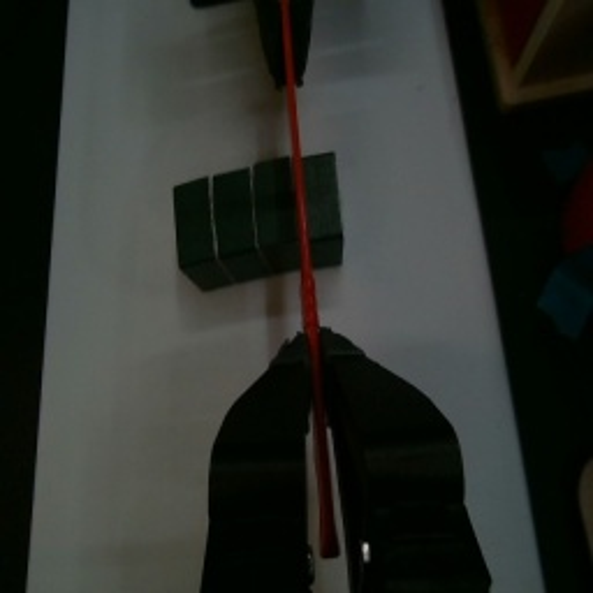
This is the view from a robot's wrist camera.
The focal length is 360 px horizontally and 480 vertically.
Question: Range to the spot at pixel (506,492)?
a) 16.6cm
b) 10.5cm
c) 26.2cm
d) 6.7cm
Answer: a

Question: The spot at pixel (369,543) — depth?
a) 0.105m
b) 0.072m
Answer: b

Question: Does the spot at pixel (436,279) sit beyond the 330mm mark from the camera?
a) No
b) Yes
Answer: a

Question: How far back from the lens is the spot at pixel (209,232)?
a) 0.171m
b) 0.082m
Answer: a

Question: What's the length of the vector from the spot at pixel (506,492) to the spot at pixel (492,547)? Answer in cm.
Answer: 2.0cm.

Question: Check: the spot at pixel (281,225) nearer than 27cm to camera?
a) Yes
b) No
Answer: a

